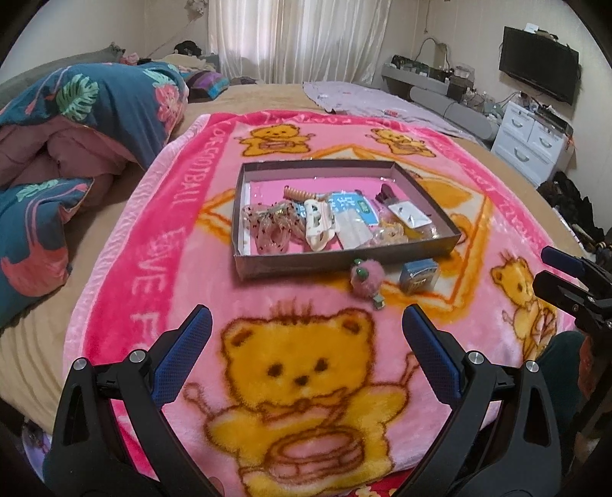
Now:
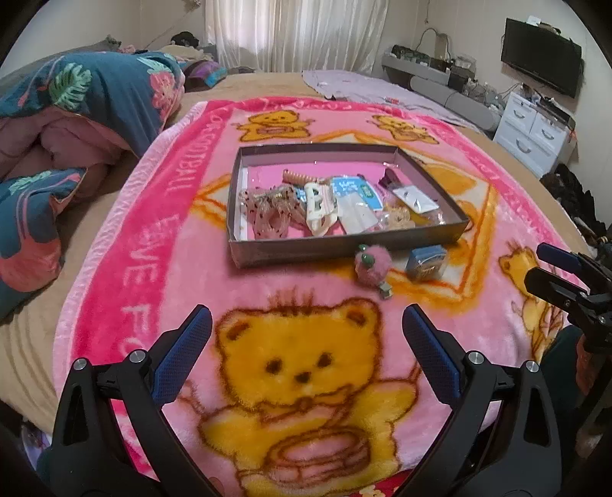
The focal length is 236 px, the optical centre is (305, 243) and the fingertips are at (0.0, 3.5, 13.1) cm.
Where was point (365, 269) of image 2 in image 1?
[360, 282]
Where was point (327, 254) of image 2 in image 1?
[325, 267]
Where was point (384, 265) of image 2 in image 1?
[377, 278]
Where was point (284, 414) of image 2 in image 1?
[284, 413]
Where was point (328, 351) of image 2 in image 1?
[325, 356]
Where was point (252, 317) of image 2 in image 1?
[255, 325]
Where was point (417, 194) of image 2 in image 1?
[411, 209]
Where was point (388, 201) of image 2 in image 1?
[384, 216]
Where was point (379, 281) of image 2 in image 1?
[373, 292]
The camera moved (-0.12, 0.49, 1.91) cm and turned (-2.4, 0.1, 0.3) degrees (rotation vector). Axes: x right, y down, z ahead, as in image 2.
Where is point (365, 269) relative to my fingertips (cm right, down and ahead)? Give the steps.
In image 1: (360, 282)
Lens distortion: small
With the camera's turn undone = (360, 282) rotated by (2.4, -0.1, -0.3) degrees = (359, 272)
Parallax in x = 359 - 365 = -6 px, too small to triangulate
Depth ≈ 21.7 cm
Right of the camera ≈ 5.7 cm
Down from the camera ≈ 2.5 cm
From the fingertips = (right, down, depth) - fingertips = (5.7, 2.5, 21.7) - (0.0, 3.5, 13.1) = (5.7, -1.0, 8.6) cm
If I closed now, would that point be between the fingertips? no
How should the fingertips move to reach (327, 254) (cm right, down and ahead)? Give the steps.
In image 1: (325, 267)
Lens distortion: small
With the camera's turn undone = (325, 267) rotated by (2.4, -0.1, -0.3) degrees = (325, 257)
Parallax in y = 257 - 254 = 3 px, too small to triangulate
Depth ≈ 24.5 cm
Right of the camera = (x - centre x) · depth / focal length = (327 - 305) · 24.5 / 236 = 2.3 cm
Down from the camera = (y - centre y) · depth / focal length = (254 - 243) · 24.5 / 236 = 1.1 cm
From the fingertips = (right, down, depth) - fingertips = (2.3, 1.1, 24.5) - (0.0, 3.5, 13.1) = (2.3, -2.4, 11.4) cm
If I closed now, would that point be between the fingertips? no
